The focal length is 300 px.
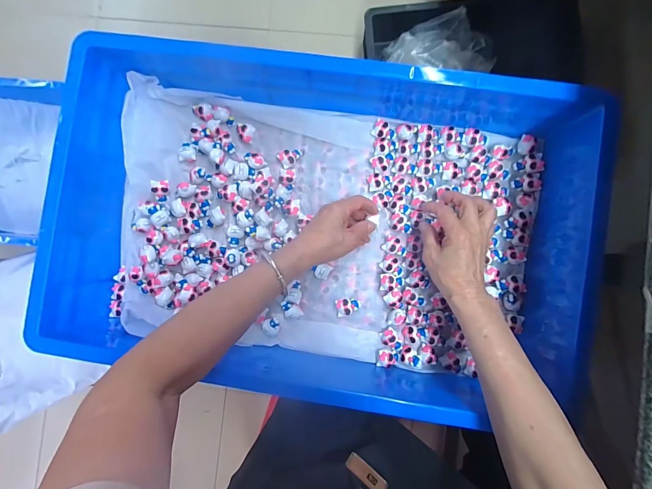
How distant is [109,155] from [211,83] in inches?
7.19

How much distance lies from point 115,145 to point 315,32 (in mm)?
855

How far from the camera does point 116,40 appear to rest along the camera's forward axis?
15.10 inches

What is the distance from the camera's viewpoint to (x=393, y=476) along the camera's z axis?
16.26 inches

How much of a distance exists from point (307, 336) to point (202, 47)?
44.2cm

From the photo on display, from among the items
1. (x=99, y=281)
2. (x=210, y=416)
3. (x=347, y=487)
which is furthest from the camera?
(x=210, y=416)

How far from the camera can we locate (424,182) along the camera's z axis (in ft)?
1.419

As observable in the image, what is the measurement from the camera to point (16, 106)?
2.576 ft

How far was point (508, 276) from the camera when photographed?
1.394 ft

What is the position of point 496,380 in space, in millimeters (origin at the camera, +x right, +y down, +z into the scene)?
(173, 138, 301)

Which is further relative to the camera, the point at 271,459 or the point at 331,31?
the point at 331,31

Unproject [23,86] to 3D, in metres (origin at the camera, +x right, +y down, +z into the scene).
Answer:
(-0.777, -0.405, 0.762)

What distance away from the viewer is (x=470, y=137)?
0.428m

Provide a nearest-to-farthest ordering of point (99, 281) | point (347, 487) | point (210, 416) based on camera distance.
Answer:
1. point (347, 487)
2. point (99, 281)
3. point (210, 416)

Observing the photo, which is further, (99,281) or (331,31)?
(331,31)

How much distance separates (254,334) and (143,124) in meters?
0.347

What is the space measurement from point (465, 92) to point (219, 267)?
43.8cm

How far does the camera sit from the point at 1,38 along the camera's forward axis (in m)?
1.322

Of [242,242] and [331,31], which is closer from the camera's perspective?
[242,242]

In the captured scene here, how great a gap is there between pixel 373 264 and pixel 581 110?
1.041ft

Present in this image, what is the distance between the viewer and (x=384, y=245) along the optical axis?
44.0cm

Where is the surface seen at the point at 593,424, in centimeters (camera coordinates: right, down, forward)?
(32.5, 21.8, 36.0)

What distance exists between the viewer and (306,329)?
0.443 m
